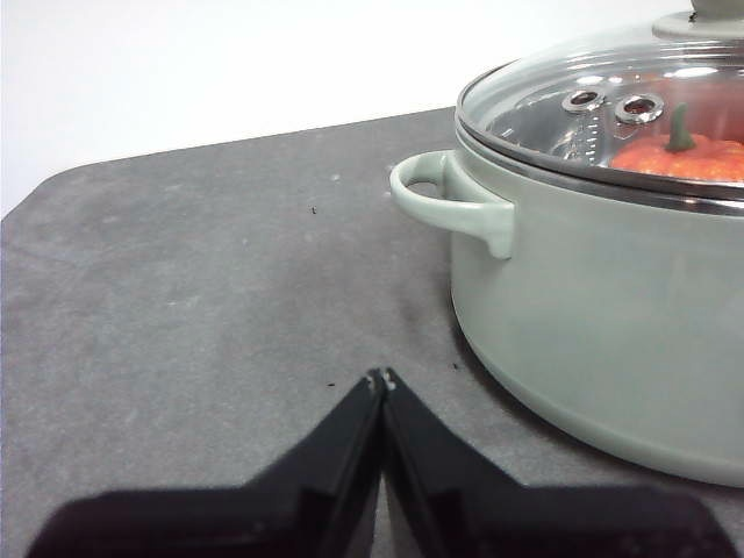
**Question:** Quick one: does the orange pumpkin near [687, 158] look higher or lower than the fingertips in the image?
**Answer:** The orange pumpkin near [687, 158] is higher in the image.

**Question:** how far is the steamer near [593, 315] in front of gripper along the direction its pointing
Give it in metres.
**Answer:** Roughly 0.060 metres.

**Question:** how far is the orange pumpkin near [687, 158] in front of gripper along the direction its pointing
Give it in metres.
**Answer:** Roughly 0.146 metres.

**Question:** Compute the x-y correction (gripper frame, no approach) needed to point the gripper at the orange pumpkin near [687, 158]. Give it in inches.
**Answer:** It's 5.8 inches right and 1.4 inches up.

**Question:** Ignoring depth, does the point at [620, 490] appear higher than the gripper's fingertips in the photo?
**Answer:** No.

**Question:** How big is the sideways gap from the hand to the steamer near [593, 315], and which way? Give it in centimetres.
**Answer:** Roughly 7.7 centimetres right.

